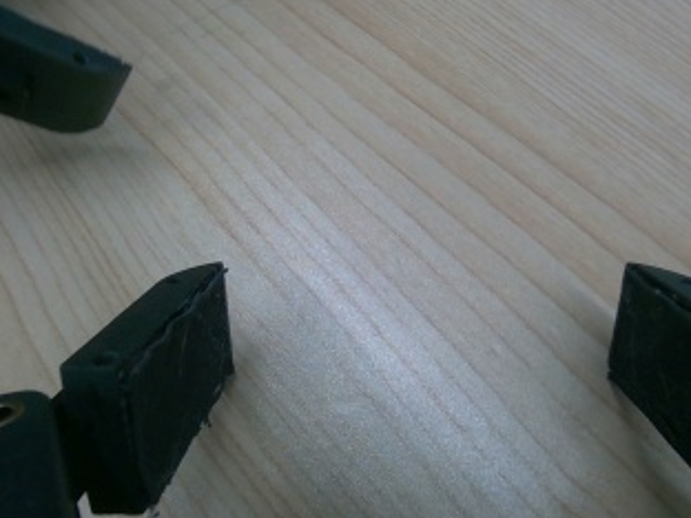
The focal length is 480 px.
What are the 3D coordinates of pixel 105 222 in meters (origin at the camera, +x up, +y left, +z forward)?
(0.010, 0.062, 0.130)

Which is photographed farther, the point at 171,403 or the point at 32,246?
the point at 32,246

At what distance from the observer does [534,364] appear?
0.331 feet

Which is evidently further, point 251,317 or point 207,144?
point 207,144

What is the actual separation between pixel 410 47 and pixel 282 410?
116 mm

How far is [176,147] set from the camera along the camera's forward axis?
14.0 cm

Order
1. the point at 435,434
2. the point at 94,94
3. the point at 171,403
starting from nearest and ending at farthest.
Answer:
the point at 171,403, the point at 435,434, the point at 94,94

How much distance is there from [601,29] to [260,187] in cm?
12.0

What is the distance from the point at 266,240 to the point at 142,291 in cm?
3.2

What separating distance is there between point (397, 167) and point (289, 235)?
35 millimetres

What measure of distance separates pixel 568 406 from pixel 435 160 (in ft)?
0.228

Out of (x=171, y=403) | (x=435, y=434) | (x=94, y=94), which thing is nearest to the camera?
(x=171, y=403)

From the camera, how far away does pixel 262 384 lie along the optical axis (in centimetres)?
10.5

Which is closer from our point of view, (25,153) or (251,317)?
(251,317)

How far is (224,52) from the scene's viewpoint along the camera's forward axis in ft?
0.516

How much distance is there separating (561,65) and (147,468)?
14.8 centimetres

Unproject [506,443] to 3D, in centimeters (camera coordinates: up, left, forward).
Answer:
(-3.7, -3.2, 9.4)

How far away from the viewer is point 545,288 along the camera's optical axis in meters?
0.109

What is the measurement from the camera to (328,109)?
0.464 feet

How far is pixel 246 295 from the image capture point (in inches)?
4.54

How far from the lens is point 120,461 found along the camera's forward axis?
0.205ft

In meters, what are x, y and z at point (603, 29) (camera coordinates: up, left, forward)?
(0.074, -0.083, 0.148)

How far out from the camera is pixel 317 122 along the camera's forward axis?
0.457ft
